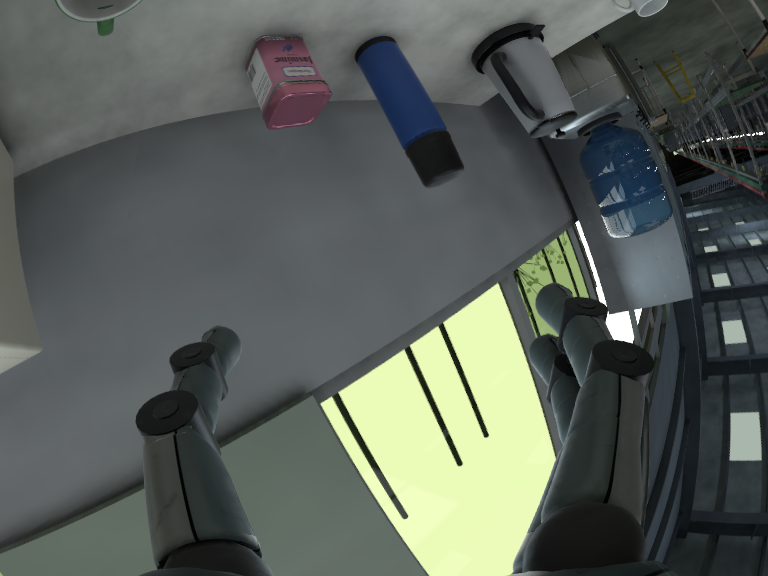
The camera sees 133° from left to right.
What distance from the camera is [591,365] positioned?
0.224ft

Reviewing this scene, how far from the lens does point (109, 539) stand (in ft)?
0.877

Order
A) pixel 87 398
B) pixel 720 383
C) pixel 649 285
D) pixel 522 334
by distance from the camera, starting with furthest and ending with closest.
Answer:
pixel 720 383
pixel 649 285
pixel 522 334
pixel 87 398

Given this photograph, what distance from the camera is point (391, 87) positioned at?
432 mm

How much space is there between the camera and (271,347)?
20.72 inches

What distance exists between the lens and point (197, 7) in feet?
0.740

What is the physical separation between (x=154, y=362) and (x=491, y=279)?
847mm

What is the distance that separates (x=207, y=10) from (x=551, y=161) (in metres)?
1.561

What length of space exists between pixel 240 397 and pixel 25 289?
1.183 ft

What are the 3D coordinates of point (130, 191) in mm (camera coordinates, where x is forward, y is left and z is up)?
(427, 428, 163)

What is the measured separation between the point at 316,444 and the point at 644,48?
463.9 cm

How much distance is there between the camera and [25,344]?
0.180 meters

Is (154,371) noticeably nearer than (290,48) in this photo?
No

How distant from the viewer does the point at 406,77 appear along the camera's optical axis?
428mm

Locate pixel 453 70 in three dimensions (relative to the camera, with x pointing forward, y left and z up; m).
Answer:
(0.624, -0.157, 0.491)

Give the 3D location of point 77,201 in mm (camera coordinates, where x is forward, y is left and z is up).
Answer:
(368, 509, 144)

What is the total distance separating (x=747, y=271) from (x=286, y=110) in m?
23.360

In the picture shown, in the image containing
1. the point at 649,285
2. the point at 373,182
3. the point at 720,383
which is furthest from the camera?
the point at 720,383

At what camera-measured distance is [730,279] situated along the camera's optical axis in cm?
1128.1

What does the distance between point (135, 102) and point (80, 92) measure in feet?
0.293

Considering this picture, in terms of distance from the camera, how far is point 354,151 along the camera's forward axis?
0.710 meters

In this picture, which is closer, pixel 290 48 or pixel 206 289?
pixel 290 48

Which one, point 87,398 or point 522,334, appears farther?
point 522,334
